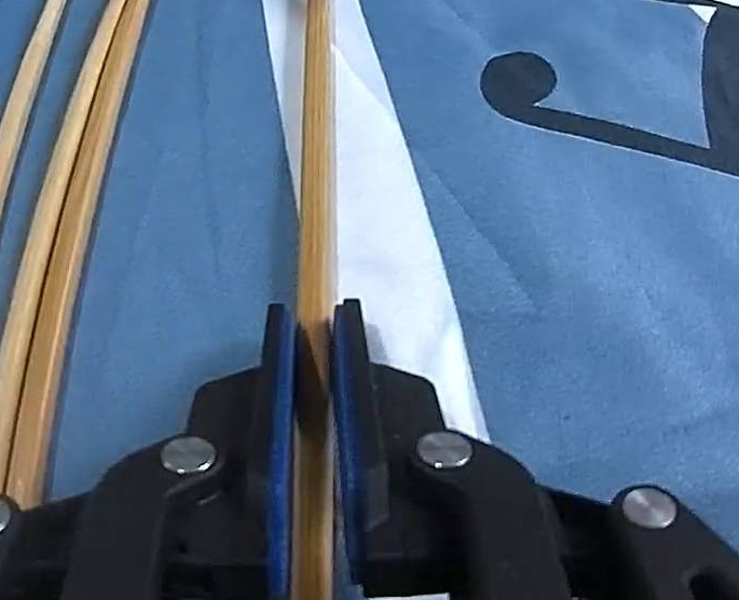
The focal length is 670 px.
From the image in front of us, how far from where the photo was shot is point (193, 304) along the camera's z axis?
136mm

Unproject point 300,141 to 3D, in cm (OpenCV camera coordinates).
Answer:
(-1.6, -3.8, 15.4)

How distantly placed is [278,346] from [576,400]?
2.33 inches

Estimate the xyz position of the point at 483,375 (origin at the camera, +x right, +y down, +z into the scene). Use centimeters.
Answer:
(2.2, 1.5, 12.9)

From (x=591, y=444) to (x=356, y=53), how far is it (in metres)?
0.113

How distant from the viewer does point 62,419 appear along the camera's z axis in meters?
0.125

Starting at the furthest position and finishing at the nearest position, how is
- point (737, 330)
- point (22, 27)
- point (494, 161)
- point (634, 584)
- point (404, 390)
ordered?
1. point (22, 27)
2. point (494, 161)
3. point (737, 330)
4. point (404, 390)
5. point (634, 584)

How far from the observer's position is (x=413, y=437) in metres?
0.089

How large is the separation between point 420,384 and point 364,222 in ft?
0.172

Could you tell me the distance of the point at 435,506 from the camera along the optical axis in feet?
0.258

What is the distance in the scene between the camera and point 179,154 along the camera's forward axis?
15.3 centimetres

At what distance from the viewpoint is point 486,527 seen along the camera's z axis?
0.070 m

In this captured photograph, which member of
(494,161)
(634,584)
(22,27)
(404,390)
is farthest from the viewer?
(22,27)

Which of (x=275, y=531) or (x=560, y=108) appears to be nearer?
(x=275, y=531)

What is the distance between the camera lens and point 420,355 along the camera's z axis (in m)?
0.131

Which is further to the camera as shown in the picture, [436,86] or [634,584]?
[436,86]

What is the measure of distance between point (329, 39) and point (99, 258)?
3.33 inches

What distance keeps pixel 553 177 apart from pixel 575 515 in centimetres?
9.0

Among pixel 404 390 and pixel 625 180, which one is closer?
pixel 404 390

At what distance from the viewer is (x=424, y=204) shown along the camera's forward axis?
0.146 m

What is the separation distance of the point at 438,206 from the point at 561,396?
0.163 ft

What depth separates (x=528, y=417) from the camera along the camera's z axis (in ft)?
0.409

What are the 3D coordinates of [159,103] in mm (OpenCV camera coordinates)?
(-55, -50, 161)
